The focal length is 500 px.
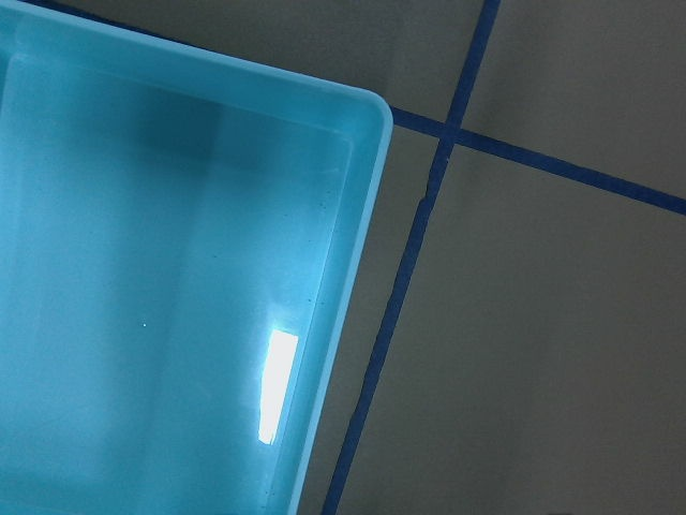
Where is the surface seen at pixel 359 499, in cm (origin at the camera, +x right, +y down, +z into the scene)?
(1.1, 17.8, 36.3)

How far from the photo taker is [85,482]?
0.350m

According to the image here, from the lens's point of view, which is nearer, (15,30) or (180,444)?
(15,30)

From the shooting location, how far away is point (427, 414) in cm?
35.6

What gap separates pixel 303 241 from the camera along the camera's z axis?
33.3cm

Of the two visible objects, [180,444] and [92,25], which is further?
[180,444]

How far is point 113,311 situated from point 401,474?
0.234 meters

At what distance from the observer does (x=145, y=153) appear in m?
0.320

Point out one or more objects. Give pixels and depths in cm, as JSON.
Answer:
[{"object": "bin", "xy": [364, 215], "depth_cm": 23.6}]

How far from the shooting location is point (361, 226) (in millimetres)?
237

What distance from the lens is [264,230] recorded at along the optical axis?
33.1 cm

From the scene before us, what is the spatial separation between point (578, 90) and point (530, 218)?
89 mm

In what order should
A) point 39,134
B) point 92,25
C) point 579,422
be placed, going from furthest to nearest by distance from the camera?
point 579,422, point 39,134, point 92,25

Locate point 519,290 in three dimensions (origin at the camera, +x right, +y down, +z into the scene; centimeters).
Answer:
(12.2, 2.4, 34.5)

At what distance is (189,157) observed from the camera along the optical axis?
32.2 centimetres

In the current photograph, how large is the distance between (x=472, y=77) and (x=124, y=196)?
24.0 centimetres

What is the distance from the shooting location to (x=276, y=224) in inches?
13.02

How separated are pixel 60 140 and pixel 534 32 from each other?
31.3 cm
